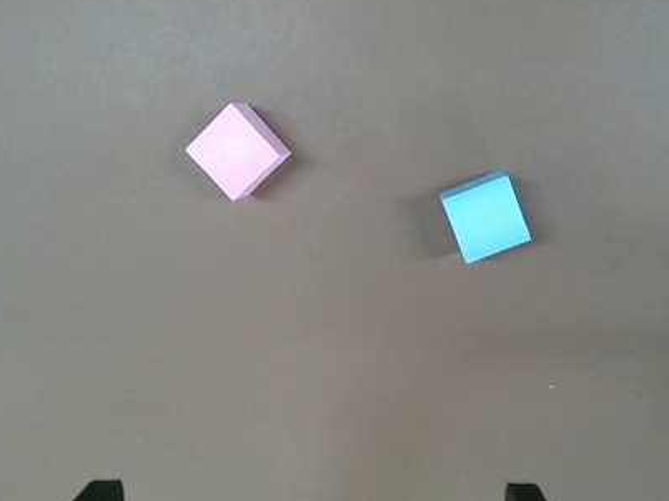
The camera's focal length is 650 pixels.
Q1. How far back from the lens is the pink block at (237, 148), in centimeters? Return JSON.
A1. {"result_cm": 56.3}

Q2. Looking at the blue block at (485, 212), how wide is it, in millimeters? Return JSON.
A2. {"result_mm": 58}

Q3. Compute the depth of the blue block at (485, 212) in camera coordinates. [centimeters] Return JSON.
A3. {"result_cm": 55.6}

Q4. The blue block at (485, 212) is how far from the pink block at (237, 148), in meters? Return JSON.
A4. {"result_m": 0.222}

